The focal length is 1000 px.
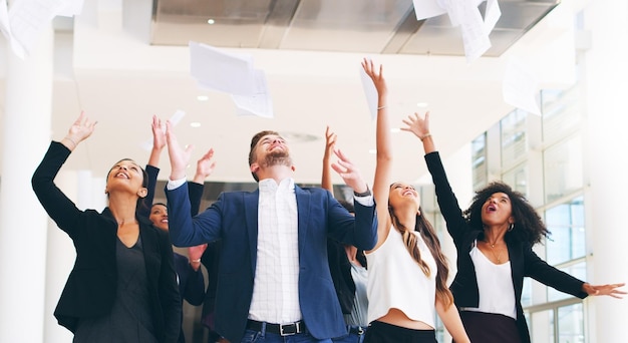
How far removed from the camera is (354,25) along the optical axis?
948cm

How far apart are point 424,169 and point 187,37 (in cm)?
666

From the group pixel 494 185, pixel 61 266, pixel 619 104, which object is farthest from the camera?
pixel 61 266

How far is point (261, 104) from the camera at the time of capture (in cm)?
482

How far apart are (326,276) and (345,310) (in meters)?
1.05

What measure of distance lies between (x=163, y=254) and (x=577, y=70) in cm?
1160

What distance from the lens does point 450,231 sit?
564cm

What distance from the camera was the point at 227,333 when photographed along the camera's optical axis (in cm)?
414

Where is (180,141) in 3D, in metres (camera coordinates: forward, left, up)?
(13.43, 1.80, 0.40)

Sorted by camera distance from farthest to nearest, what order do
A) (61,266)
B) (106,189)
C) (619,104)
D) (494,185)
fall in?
(61,266) > (619,104) > (494,185) > (106,189)

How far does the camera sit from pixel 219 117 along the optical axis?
39.2 feet

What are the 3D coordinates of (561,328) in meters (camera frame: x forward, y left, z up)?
(15.53, -3.84, -2.44)

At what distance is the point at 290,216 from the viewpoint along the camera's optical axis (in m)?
4.30

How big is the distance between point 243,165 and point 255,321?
1116 cm

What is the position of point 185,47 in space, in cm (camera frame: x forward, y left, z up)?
(1009, 130, 125)

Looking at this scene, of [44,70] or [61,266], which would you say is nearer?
[44,70]

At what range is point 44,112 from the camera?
30.9 feet

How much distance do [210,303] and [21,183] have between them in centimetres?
405

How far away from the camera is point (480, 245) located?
18.4ft

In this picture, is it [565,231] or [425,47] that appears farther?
[565,231]

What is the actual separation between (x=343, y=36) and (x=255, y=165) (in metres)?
5.48

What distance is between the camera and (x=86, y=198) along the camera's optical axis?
16.5 metres

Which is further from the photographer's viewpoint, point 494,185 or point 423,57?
point 423,57
